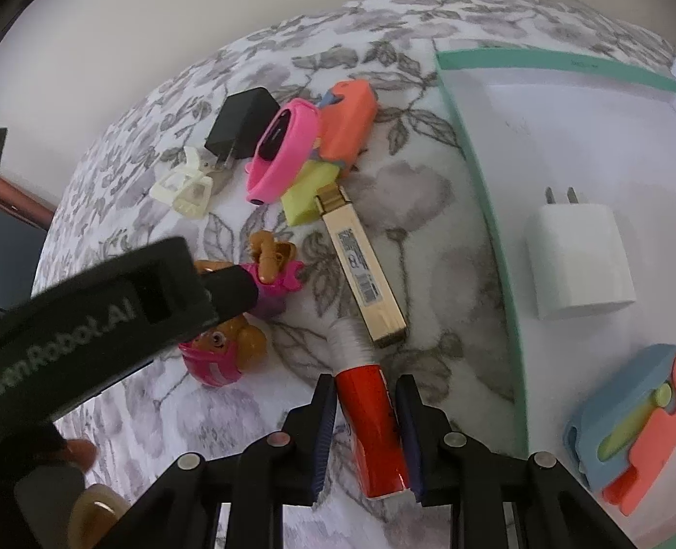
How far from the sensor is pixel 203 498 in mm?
56

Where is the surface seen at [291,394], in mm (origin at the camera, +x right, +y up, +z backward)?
(-23, -58, -136)

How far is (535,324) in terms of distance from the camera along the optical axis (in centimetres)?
10.5

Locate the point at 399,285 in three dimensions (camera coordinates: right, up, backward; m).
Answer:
(0.028, -0.005, -0.135)

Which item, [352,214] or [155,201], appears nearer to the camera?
[352,214]

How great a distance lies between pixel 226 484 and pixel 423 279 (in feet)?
0.37

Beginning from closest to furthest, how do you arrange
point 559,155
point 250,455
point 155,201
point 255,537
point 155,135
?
point 255,537
point 250,455
point 559,155
point 155,201
point 155,135

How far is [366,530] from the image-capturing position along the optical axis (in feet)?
0.33

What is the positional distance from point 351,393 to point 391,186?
4.20 inches

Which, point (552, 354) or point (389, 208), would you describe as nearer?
point (552, 354)

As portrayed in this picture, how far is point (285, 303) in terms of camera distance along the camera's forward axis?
0.15 metres

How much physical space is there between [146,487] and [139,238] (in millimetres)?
212

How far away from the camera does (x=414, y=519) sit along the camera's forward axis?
0.10 m

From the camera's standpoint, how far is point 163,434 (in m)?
0.16

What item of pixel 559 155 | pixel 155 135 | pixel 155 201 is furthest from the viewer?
pixel 155 135

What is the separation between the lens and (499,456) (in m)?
0.06

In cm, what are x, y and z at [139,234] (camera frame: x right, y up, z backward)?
(-18.7, 4.2, -23.6)

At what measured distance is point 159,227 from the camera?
224 mm

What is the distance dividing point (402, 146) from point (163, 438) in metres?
0.24

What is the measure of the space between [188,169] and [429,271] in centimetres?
18.7

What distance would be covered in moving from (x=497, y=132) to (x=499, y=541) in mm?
181

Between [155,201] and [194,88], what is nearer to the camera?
[155,201]

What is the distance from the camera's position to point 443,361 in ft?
0.38
